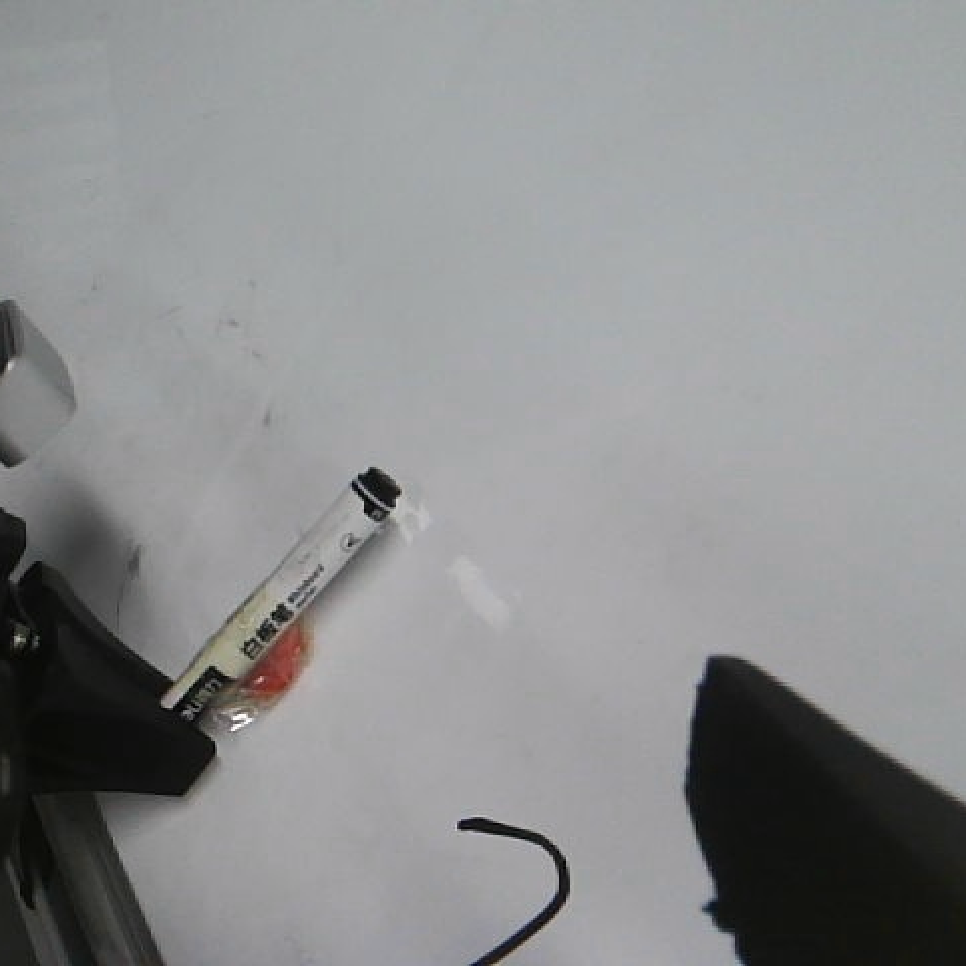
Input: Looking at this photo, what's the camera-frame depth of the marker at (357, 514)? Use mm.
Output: 296
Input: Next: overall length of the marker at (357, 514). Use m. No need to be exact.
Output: 0.10
